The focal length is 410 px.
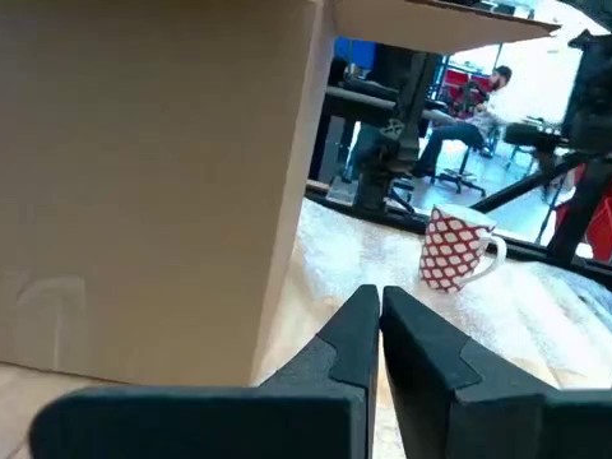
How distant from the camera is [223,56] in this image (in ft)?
0.679

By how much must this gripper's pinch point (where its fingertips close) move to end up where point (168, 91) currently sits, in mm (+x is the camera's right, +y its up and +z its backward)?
(-89, 89, -106)

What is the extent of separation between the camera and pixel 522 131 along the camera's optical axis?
508 mm

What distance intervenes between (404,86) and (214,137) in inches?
21.05

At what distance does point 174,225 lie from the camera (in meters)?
0.238

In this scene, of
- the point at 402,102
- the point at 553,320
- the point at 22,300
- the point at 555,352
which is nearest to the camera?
the point at 22,300

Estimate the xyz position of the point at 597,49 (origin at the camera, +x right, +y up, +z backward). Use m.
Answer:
(0.349, 0.217, -0.461)

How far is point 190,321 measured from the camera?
0.259 metres

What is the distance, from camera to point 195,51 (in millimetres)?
207

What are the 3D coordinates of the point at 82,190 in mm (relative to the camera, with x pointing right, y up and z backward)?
(-120, 21, -235)

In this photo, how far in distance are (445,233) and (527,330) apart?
152mm

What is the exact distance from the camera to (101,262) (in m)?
0.250

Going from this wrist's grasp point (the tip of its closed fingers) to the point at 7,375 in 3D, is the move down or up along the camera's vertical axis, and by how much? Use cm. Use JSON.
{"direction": "down", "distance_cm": 7.2}

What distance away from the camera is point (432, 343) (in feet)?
0.229

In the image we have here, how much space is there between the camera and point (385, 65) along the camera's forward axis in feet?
2.288

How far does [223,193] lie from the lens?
0.230 metres

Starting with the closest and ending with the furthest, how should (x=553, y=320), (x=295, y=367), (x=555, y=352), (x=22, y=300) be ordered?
(x=295, y=367) → (x=22, y=300) → (x=555, y=352) → (x=553, y=320)

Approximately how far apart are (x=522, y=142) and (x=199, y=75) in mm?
449

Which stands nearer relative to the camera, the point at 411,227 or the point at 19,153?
the point at 19,153

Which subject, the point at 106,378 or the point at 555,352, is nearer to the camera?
the point at 106,378

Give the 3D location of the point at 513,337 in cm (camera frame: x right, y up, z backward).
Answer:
(23.7, -12.3, -44.8)

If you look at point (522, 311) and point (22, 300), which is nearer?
point (22, 300)

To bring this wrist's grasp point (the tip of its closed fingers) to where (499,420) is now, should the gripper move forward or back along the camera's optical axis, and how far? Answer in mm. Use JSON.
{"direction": "back", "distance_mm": 64}

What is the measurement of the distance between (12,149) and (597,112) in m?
0.560

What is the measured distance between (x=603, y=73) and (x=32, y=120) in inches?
21.99

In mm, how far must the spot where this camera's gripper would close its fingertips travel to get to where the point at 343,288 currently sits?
371

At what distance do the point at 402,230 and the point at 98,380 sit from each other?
559 millimetres
